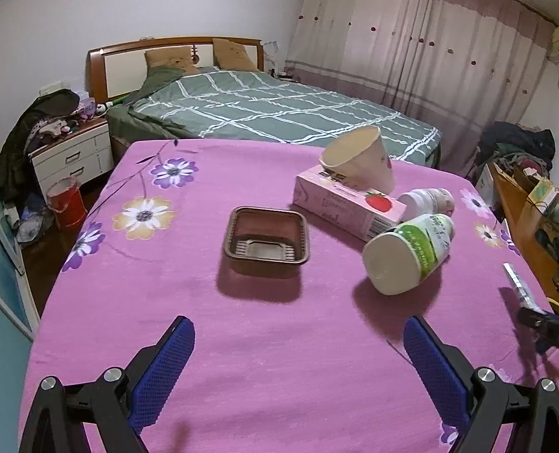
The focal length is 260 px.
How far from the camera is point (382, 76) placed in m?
2.49

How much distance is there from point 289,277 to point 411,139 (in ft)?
4.60

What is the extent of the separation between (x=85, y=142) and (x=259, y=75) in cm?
167.8

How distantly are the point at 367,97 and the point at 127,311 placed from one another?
3197 mm

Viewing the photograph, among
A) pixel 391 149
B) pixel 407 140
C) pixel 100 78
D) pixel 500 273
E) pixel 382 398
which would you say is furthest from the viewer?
pixel 100 78

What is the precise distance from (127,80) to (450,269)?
2.27 meters

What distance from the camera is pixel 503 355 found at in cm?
16.1

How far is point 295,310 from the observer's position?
0.640 ft

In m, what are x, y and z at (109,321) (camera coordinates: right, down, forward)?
(-0.134, 0.070, 0.162)

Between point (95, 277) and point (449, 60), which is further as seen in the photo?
point (449, 60)

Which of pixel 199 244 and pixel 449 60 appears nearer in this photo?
pixel 199 244

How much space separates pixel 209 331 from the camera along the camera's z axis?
0.17m

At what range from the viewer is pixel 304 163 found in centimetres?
37.4

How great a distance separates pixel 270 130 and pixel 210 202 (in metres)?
0.85

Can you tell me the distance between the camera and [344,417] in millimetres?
131

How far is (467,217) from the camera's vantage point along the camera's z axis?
1.151 feet

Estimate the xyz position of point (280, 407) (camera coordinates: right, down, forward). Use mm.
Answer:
(-1, 112, 134)

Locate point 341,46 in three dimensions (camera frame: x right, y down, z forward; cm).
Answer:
(70.3, -220.8, 256.0)

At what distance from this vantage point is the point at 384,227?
0.809ft

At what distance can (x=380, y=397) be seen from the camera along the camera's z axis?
0.14 m

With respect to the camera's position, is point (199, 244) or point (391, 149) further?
point (391, 149)

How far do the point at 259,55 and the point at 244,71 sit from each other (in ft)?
1.77

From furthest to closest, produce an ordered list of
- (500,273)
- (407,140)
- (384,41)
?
(384,41) → (407,140) → (500,273)
